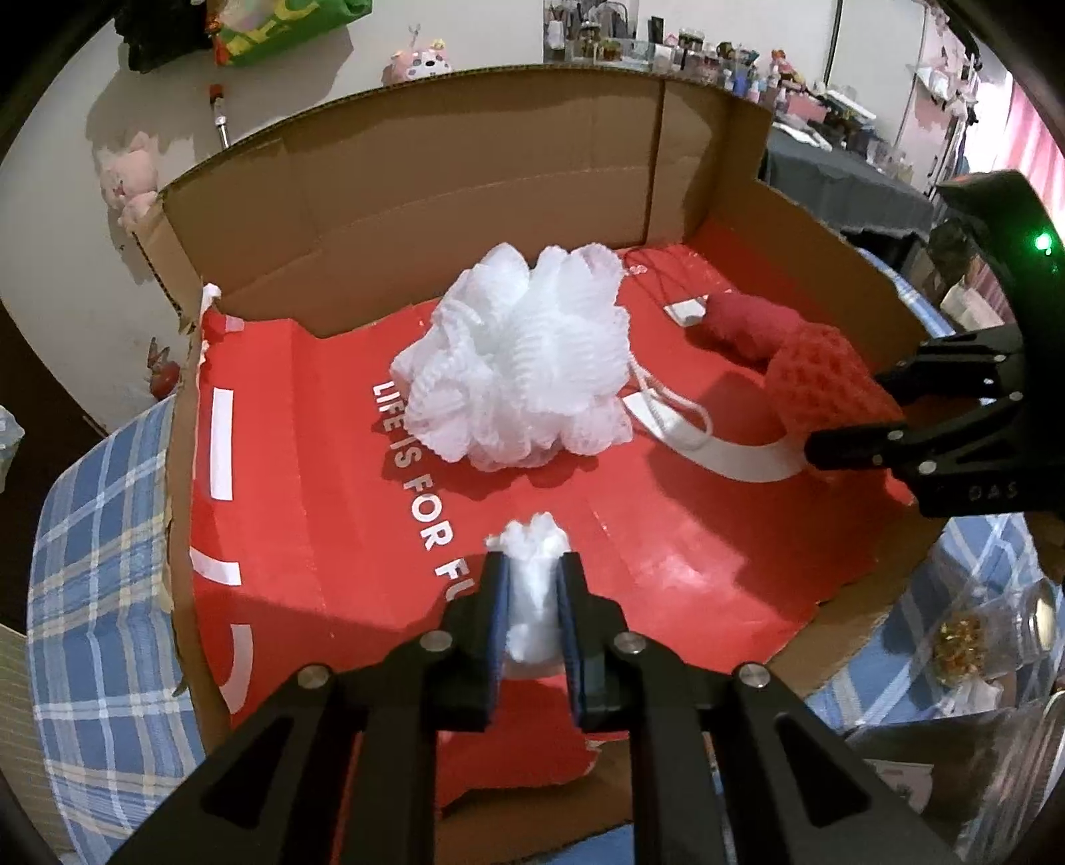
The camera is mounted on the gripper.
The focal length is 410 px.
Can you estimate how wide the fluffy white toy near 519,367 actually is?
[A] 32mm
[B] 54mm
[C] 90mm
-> [C] 90mm
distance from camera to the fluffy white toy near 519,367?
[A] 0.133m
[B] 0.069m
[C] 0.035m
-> [A] 0.133m
